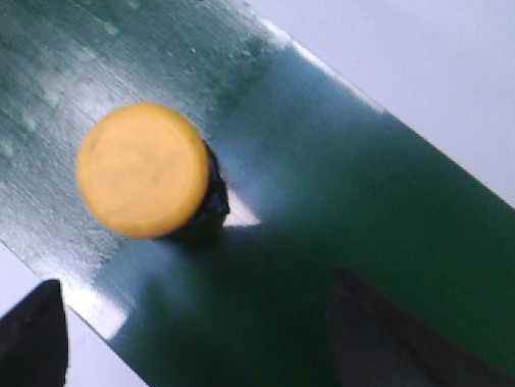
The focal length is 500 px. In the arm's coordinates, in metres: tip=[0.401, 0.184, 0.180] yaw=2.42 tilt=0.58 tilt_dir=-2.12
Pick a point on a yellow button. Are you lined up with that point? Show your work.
Yellow button: at (142, 157)
Spot straight below the gripper: (225, 299)
Gap right in the picture ≈ -0.016 m
Gap up in the picture ≈ 0.041 m
Picture right, in the arm's axes = (cos(yaw), sin(yaw)) = (cos(2.42), sin(2.42)) = (-0.751, 0.661)
Picture up, in the arm's axes = (-sin(yaw), cos(yaw)) = (-0.661, -0.751)
Move = gap right × picture right + gap up × picture up = -0.016 × (-0.751, 0.661) + 0.041 × (-0.661, -0.751) = (-0.015, -0.041) m
New position = tip + move = (0.401, 0.184) + (-0.015, -0.041) = (0.386, 0.143) m
Length of the move = √((-0.015)² + (-0.041)²) = 0.044 m
Lined up (within 0.02 m)? 0.044 ≥ 0.02, so no
